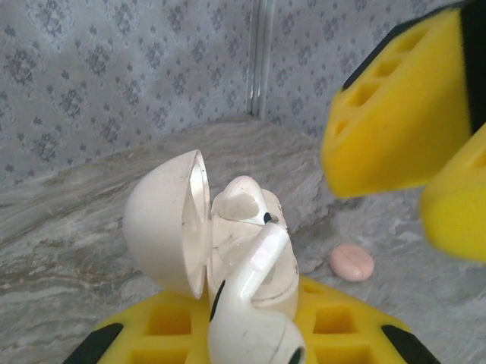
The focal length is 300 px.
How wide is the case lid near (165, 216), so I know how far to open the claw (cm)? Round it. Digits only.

2

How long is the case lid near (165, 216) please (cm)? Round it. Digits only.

3

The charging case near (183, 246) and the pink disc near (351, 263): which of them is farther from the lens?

pink disc

